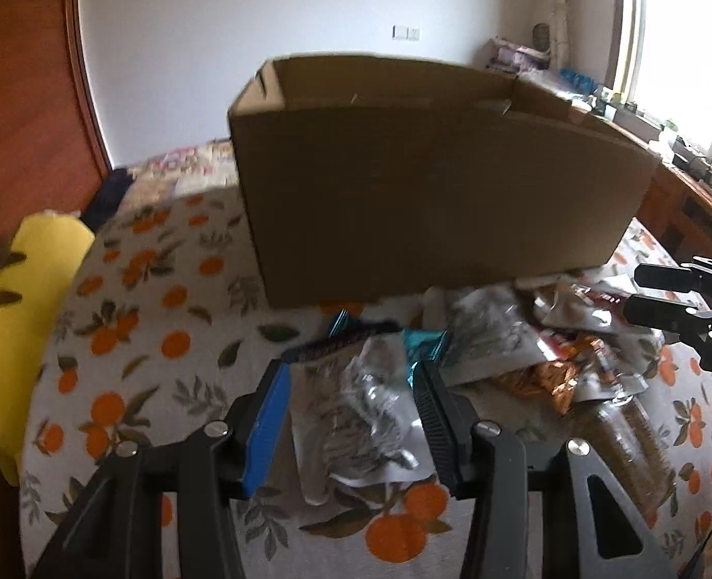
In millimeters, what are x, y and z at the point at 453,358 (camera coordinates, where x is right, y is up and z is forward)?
(52, -37, 161)

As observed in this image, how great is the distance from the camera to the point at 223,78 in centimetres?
139.4

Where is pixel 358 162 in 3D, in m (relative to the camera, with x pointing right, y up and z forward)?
(0.001, 0.053, 0.126)

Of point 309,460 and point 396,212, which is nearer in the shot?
point 309,460

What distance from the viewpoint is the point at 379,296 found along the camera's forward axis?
20.1 centimetres

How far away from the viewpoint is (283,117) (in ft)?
0.344

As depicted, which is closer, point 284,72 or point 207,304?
point 207,304

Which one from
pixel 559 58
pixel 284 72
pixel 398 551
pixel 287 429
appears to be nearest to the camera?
pixel 398 551

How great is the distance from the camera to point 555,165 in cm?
14.1

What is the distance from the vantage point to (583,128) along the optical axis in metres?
0.225

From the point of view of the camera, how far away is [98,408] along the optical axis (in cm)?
13.4

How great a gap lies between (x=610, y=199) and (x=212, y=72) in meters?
1.927

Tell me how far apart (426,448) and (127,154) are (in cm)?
222.8

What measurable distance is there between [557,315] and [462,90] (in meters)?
0.286

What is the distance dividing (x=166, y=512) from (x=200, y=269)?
6.65 inches

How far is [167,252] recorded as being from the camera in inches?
9.05

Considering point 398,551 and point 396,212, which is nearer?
point 398,551

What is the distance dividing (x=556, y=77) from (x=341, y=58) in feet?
6.149

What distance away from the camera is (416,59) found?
0.278m

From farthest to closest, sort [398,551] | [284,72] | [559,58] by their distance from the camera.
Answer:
1. [559,58]
2. [284,72]
3. [398,551]

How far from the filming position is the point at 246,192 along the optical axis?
0.418 feet

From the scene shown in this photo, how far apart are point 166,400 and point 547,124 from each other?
0.248 meters

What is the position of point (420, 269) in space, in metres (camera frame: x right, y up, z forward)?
(0.039, 0.012, 0.188)
